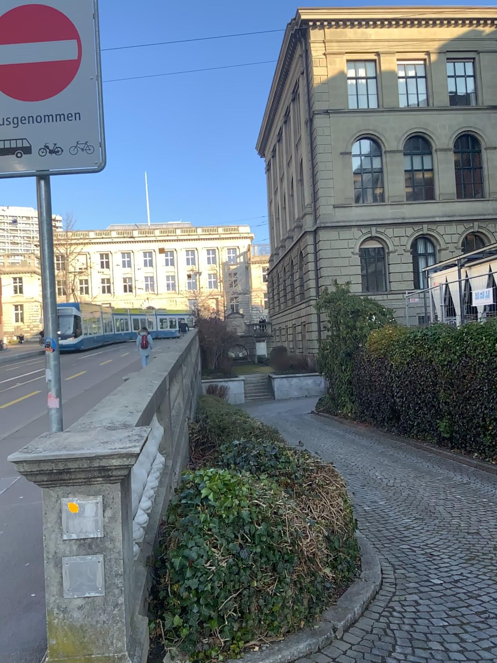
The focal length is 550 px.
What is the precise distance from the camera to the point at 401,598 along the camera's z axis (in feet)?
12.7

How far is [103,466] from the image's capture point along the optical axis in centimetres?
230

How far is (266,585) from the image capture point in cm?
299

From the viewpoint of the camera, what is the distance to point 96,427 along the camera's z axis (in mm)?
2676

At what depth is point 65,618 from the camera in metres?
2.32

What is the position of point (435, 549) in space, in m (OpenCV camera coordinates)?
(1.64, 1.97, 4.84)

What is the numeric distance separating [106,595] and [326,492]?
92.5 inches

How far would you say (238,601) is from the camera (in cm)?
288

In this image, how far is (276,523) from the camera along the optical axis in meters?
3.13

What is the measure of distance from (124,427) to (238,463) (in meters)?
2.14

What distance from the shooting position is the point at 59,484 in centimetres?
231

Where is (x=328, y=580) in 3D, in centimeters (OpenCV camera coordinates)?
(53, 167, 361)

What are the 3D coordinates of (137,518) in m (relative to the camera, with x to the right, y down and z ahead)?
(-0.51, 0.90, 2.56)

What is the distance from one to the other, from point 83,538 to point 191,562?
71 centimetres

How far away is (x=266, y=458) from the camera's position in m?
4.62
